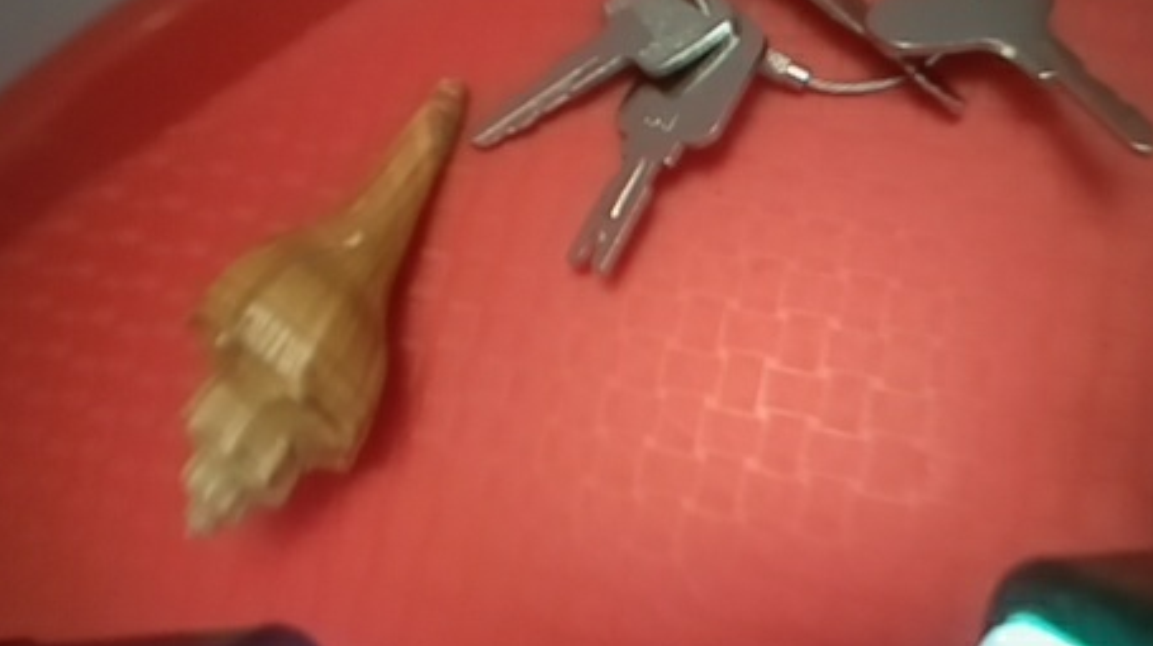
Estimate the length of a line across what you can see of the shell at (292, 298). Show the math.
Real size ≈ 2.5 cm
Edges: (218, 276), (387, 327)
Size in the image = √((387 - 218)² + (327 - 276)²) = 177 px
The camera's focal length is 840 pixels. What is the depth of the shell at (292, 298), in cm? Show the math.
Distance from the camera = focal length × real size / size in the image = 840 × 2.5 / 177 = 11.9 cm
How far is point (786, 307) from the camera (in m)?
0.136
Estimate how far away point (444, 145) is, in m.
0.145
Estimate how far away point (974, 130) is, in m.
0.138
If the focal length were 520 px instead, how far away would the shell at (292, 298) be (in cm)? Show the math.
Distance from the camera = focal length × real size / size in the image = 520 × 2.5 / 177 = 7.3 cm
